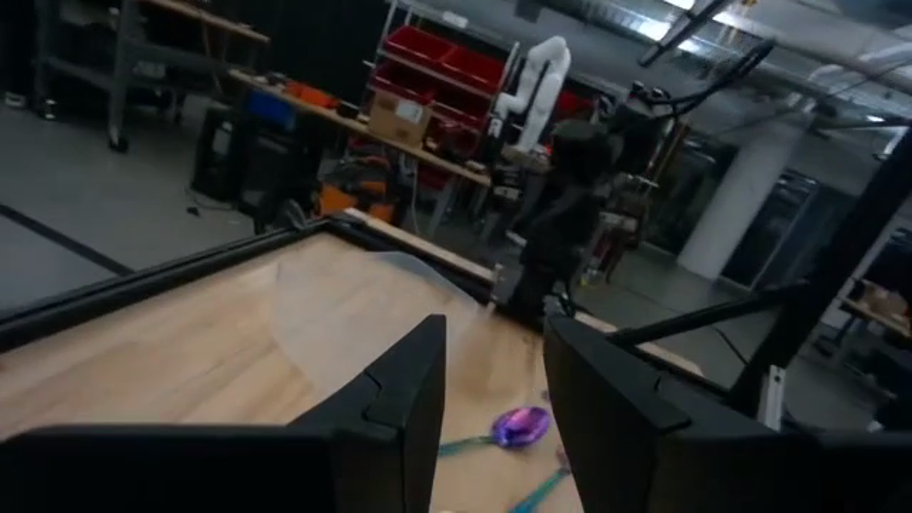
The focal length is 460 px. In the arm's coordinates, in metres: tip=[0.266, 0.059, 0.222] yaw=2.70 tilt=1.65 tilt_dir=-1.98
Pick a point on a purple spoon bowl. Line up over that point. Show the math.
Purple spoon bowl: pixel (520, 425)
Going straight down, the gripper lands: below the picture
Error right in the picture ≈ 0.133 m
Error up in the picture ≈ 0.299 m
Picture right, in the arm's axes = (cos(yaw), sin(yaw)) = (cos(2.70), sin(2.70)) = (-0.904, 0.427)
Picture up, in the arm's axes = (-sin(yaw), cos(yaw)) = (-0.427, -0.904)
Move = error right * picture right + error up * picture up = 0.133 * (-0.904, 0.427) + 0.299 * (-0.427, -0.904) = (-0.248, -0.214) m
Goal = tip + move = (0.266, 0.059) + (-0.248, -0.214) = (0.018, -0.155) m
Distance to move = sqrt((-0.248)^2 + (-0.214)^2) = 0.328 m
Lined up already (within 0.02 m)? 0.328 >= 0.02, so no
